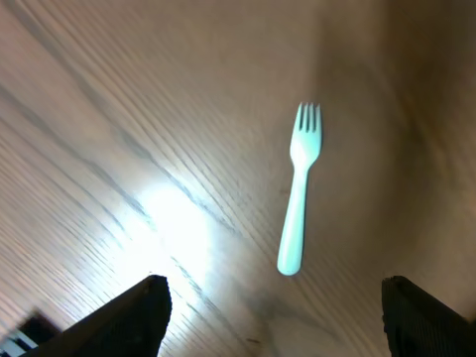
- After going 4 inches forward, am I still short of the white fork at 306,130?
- yes
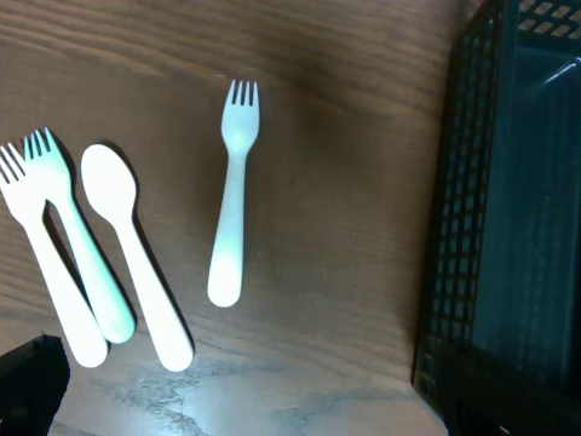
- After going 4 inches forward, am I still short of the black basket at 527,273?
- yes
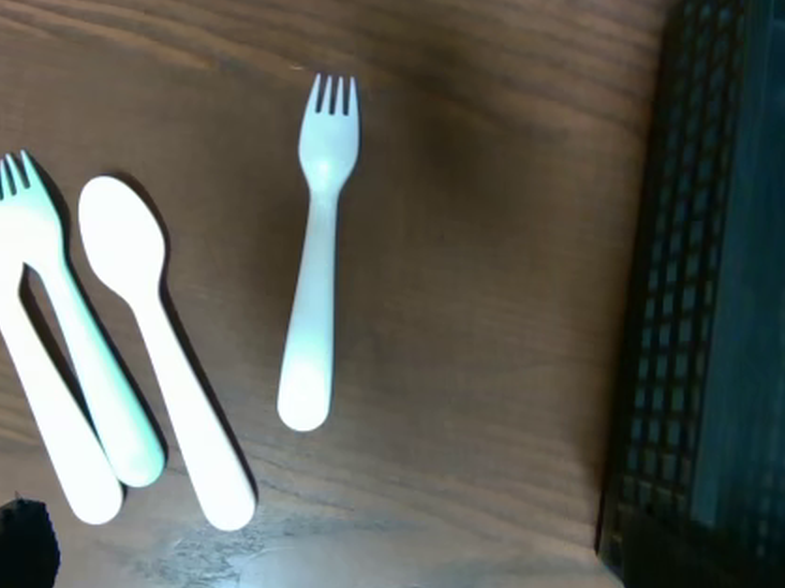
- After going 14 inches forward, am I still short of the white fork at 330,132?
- no
